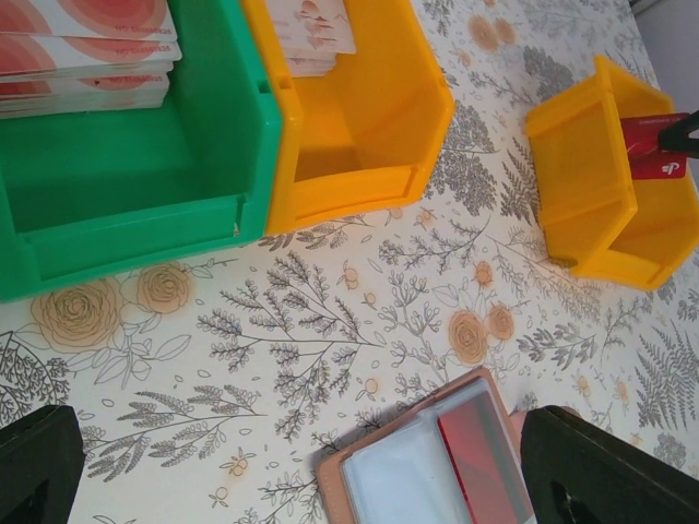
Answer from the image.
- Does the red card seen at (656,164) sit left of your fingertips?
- no
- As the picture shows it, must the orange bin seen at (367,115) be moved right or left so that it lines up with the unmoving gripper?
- left
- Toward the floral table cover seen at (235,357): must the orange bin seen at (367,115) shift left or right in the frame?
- left
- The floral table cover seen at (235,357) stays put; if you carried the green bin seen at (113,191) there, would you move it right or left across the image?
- right
